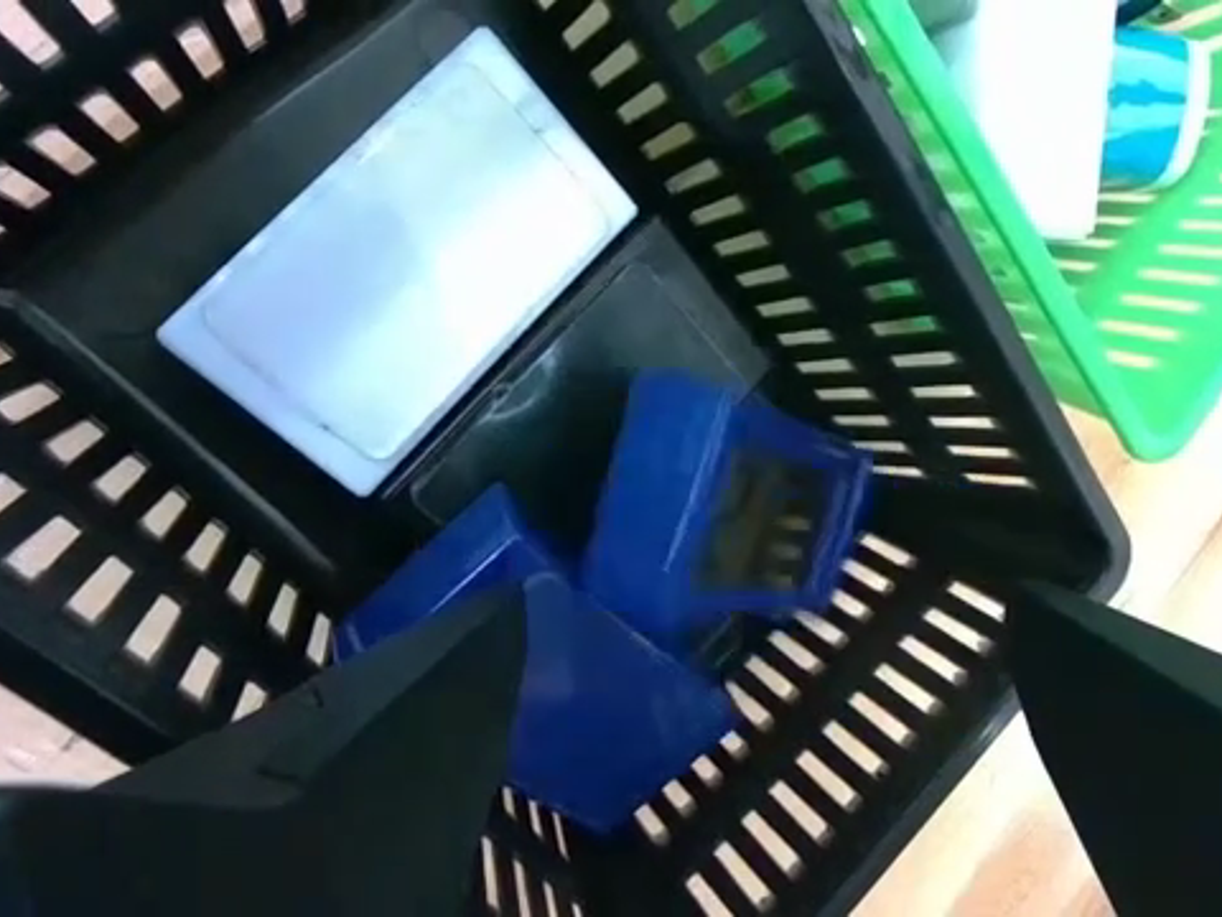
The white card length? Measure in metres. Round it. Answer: 0.06
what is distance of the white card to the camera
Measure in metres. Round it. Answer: 0.12
